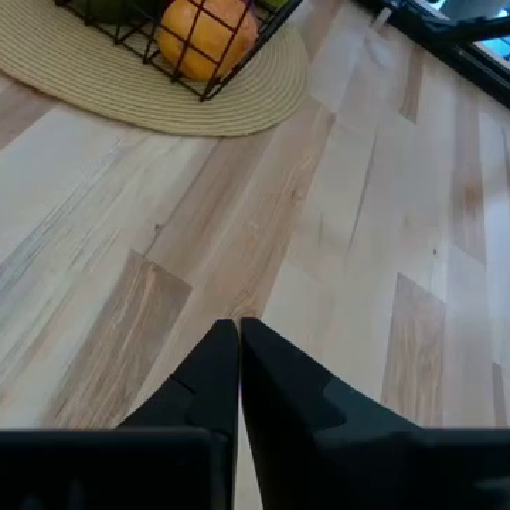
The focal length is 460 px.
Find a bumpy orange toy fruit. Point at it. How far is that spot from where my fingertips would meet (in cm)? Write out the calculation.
Where the fingertips would meet: at (236, 339), depth ≈ 11.0 cm
Bumpy orange toy fruit: at (210, 37), depth ≈ 32.0 cm
Forward = object depth − fingertip depth = 32.0 − 11.0 = 21.0 cm
Right of the fingertips ≈ 0.1 cm
Down from the fingertips ≈ -17.4 cm
Distance = √(forward² + right² + down²) = √(21.0² + 0.1² + (-17.4)²) = 27.3 cm
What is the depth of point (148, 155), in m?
0.30
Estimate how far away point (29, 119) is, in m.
0.28
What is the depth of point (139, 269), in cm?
25.2
